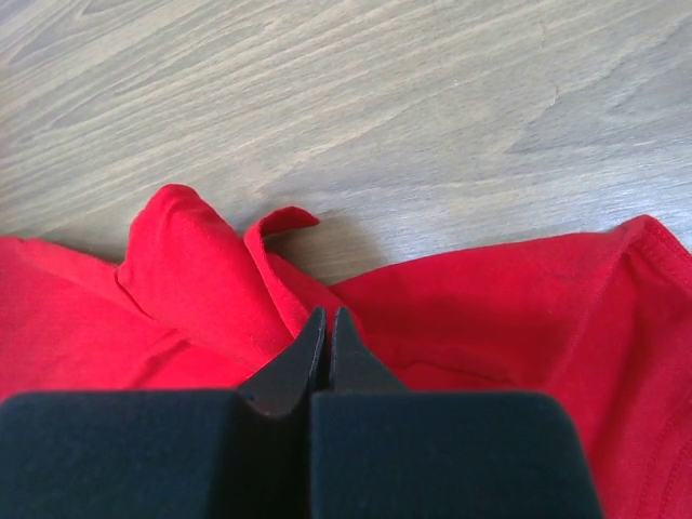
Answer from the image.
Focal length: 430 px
### Judge whether pixel <77, 95> lies more than 20 cm away from the camera. Yes or no?
yes

### What's the depth of pixel <619, 175> in this frame (centimetres)?
16.8

### Give me the direct distance from pixel <77, 95> to pixel <471, 281>. (in centimetres)
31.9

